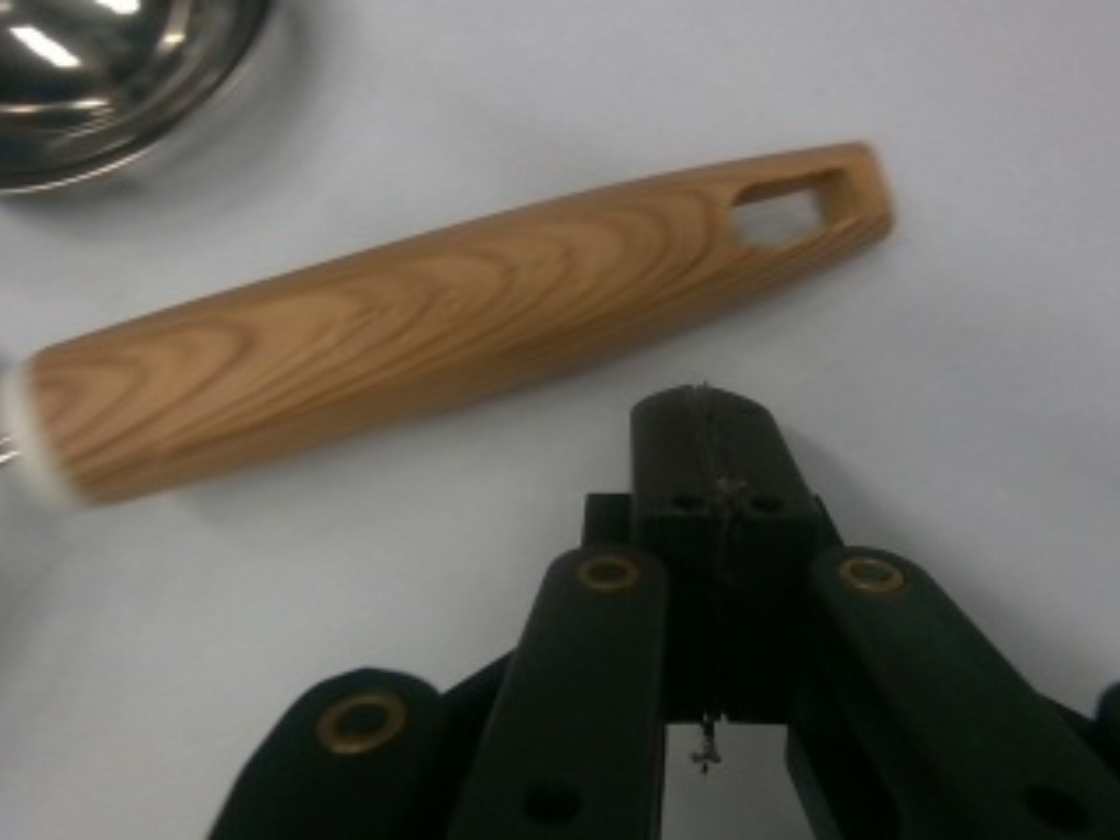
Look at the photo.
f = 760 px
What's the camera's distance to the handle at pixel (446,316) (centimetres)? 9.4 cm.
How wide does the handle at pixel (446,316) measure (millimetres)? 22 mm.
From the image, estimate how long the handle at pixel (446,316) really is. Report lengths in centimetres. 11.9 cm.
